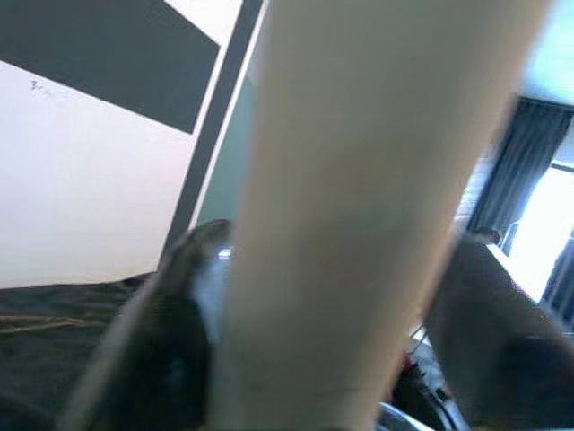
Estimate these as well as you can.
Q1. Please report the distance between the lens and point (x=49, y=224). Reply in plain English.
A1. The camera sees point (x=49, y=224) at a depth of 0.542 meters.

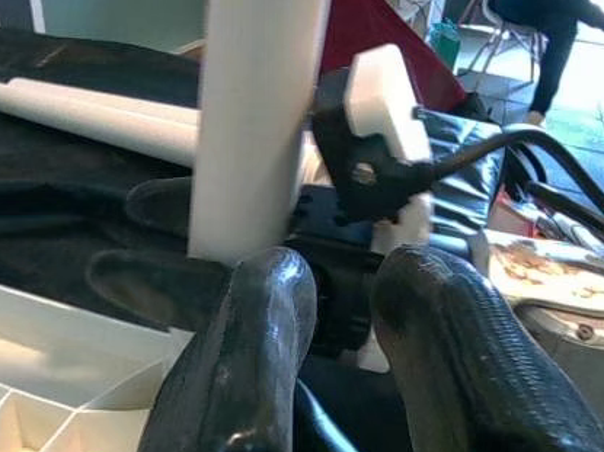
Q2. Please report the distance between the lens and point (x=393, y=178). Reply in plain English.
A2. The camera sees point (x=393, y=178) at a depth of 0.172 meters.

